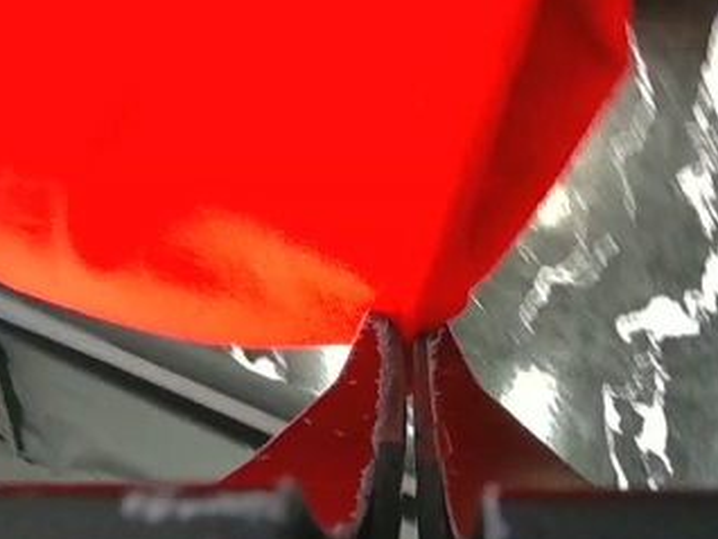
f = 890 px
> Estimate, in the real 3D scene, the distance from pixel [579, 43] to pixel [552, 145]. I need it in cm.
2.7 cm.
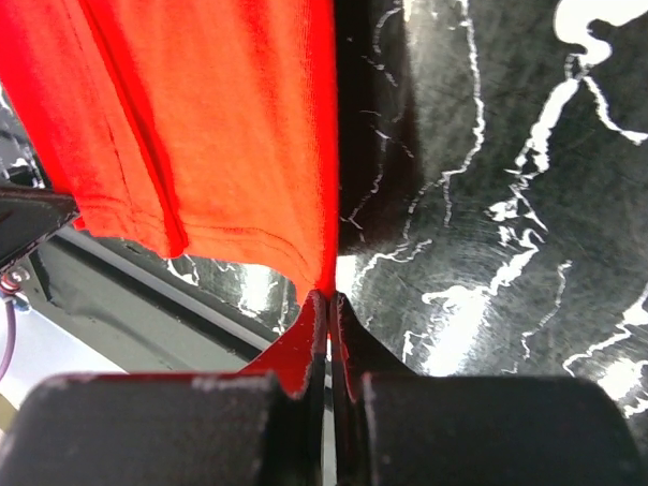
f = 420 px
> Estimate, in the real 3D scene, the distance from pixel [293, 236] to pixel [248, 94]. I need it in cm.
5.5 cm.
